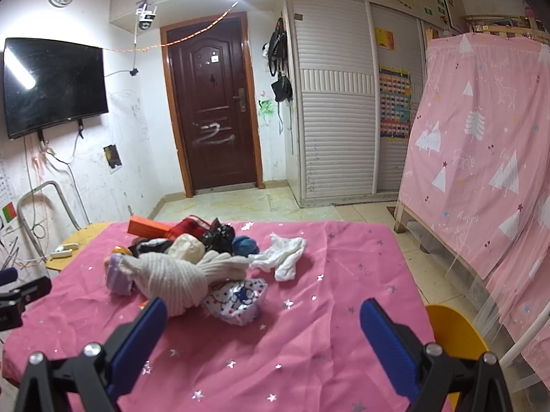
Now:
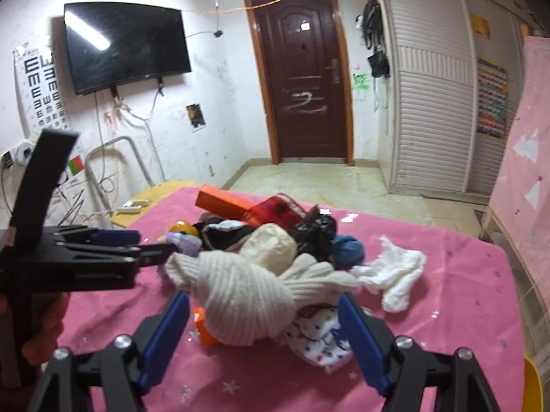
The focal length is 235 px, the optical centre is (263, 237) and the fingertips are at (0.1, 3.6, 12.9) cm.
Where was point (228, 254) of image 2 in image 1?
[159, 253]
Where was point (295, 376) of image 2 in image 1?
[220, 334]
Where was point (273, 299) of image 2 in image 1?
[191, 275]
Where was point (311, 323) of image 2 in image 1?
[221, 292]
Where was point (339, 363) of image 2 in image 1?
[247, 314]
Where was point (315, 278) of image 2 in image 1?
[218, 261]
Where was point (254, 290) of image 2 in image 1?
[178, 271]
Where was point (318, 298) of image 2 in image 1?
[222, 274]
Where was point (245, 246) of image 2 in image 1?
[169, 253]
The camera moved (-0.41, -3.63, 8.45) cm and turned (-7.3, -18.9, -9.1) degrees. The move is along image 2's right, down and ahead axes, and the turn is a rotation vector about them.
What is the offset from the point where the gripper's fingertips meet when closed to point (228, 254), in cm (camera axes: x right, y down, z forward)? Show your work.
Same point in image 1: (159, 253)
Lens distortion: small
With the camera's turn undone = (159, 253) rotated by (7.3, 18.9, 9.1) degrees = (243, 213)
Parallax in y = 213 - 254 = -41 px
Pixels from centre = 213 - 237 = -24 px
Depth = (focal length * move down - pixels from centre * move ahead) / parallax = (235 * (-3.63) - (-24) * 8.45) / (-41) = (-853.05 - (-202.8)) / (-41) = -650.25 / (-41) = 15.9 cm
Right of the camera = (x - centre x) * depth / focal length = (228 - 263) * 15.9 / 235 = -2.4 cm
Down from the camera = (y - centre y) * depth / focal length = (254 - 237) * 15.9 / 235 = 1.2 cm
From the fingertips = (right, down, depth) - fingertips = (-2.4, 1.2, 15.9) - (0.1, 3.6, 12.9) = (-2.5, -2.4, 3.0) cm
Would closing now pinch that exact spot? no
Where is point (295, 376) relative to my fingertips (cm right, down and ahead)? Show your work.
Same point in image 1: (220, 334)
Lens distortion: too large to triangulate
Estimated depth: about 15.1 cm
Right of the camera: about 2.4 cm
Down from the camera: about 10.4 cm
From the fingertips = (right, down, depth) - fingertips = (2.4, 10.4, 15.1) - (0.1, 3.6, 12.9) = (2.3, 6.8, 2.2) cm
Would closing now pinch that exact spot? no
